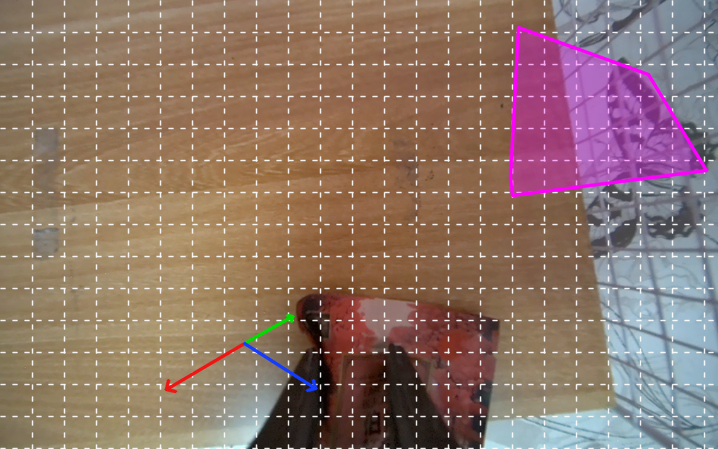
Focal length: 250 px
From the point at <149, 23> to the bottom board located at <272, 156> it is 8.2 cm.
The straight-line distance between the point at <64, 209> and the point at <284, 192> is 9.3 cm.
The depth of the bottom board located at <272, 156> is 10.5 cm.
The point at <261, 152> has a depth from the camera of 10.6 cm.
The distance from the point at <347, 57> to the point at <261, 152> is 5.4 cm.
